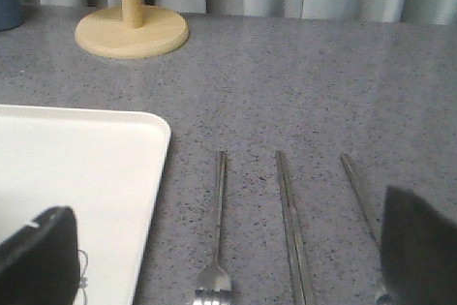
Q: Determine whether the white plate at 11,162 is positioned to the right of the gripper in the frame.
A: Nope.
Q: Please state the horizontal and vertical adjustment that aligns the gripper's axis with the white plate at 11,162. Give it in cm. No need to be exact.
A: The sideways and vertical offset from the gripper's axis to the white plate at 11,162 is 19cm left and 12cm down.
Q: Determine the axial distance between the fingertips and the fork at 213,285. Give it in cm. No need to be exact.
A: Along the tool axis, the fork at 213,285 sits beyond the tool tip by 17cm.
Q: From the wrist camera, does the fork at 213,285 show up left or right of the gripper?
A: The fork at 213,285 lies to the gripper's left.
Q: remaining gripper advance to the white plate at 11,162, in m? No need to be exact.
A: Measured along the approach axis, the fingertips are short of the white plate at 11,162 by 0.28m.
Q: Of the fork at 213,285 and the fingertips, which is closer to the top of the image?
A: The fingertips are closer to the top edge than the fork at 213,285.
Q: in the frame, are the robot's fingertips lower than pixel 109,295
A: Nope.
